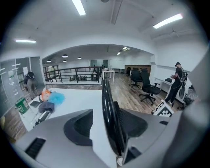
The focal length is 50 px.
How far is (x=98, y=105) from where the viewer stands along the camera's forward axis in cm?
36.0

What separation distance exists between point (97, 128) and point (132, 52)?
22.521 feet

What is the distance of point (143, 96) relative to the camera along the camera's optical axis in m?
1.725

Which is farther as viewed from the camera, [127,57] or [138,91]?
[127,57]

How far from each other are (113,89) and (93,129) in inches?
86.84

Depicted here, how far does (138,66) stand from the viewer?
4.250 meters

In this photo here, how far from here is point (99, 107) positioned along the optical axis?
33.8 centimetres

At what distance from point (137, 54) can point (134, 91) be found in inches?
175.50

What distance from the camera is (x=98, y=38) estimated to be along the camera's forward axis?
6.481ft

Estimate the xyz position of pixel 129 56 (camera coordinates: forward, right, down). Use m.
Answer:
(5.084, 2.805, -3.291)

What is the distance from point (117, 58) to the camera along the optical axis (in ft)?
16.990

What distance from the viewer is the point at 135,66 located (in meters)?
4.710

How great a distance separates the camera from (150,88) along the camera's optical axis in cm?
138.8

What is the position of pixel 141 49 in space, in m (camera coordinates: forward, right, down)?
(2.138, 2.024, -2.017)

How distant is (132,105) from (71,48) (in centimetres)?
409.8

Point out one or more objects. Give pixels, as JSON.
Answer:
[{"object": "folding chair", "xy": [106, 105]}]

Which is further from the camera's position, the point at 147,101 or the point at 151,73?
the point at 151,73
